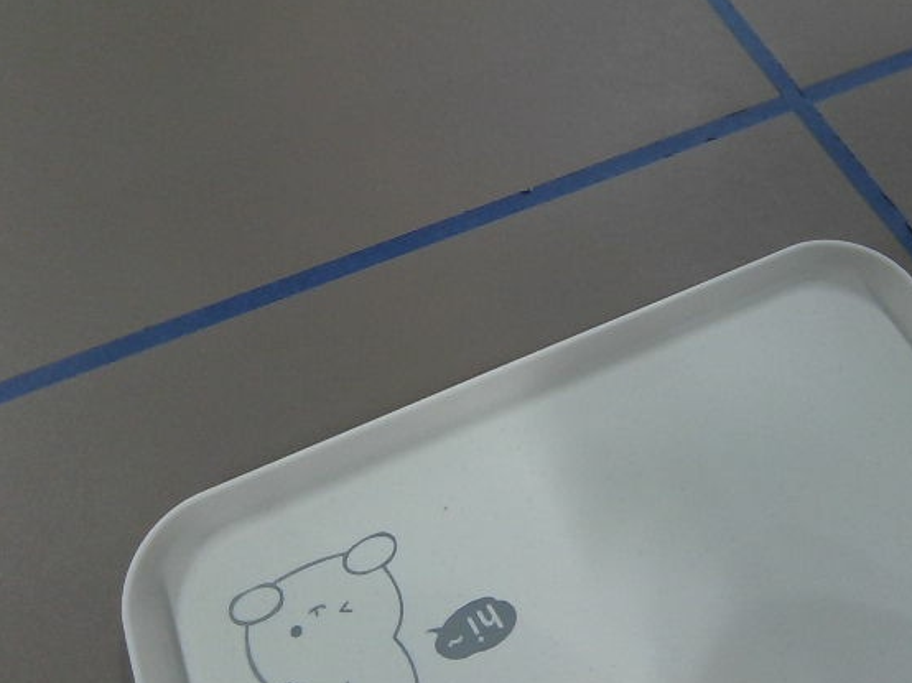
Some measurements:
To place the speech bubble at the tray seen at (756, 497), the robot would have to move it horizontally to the right in the image.
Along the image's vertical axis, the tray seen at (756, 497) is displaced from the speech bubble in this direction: up.
